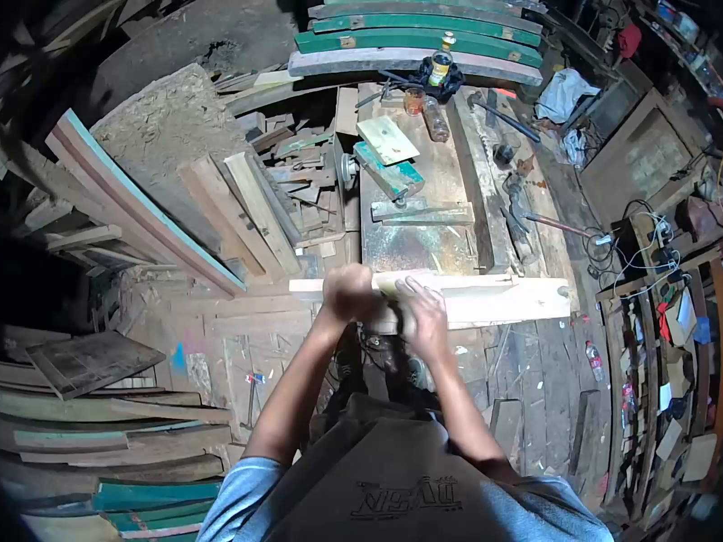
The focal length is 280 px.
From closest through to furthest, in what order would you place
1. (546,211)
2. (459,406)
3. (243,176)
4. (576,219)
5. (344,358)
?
(459,406)
(546,211)
(243,176)
(344,358)
(576,219)

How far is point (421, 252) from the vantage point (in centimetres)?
69.0

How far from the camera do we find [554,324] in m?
1.356

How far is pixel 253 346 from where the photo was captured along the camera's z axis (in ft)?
4.655

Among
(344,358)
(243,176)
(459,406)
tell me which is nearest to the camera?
(459,406)

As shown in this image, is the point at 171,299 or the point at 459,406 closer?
the point at 459,406

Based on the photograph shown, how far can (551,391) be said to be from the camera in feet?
4.071

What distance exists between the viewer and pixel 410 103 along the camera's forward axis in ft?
2.706

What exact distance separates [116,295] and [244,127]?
164.9cm

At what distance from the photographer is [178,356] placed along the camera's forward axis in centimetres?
138.1

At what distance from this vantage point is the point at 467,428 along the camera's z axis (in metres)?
0.394

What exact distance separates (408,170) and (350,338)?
940mm

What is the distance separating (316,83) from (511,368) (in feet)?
5.503

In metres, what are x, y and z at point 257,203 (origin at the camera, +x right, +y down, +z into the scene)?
(-0.410, -0.262, 1.015)

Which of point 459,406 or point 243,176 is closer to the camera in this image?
point 459,406

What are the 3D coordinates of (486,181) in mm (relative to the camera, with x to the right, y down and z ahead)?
(313, -226, 623)

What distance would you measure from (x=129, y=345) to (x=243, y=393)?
0.858m

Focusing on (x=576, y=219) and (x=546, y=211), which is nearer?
(x=546, y=211)

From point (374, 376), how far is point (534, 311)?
942 millimetres

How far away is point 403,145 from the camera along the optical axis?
0.711m

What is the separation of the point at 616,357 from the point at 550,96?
2010 mm

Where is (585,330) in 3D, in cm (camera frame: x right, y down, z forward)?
(140.5, 38.4, 130.0)

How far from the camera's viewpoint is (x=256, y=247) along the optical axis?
47.40 inches
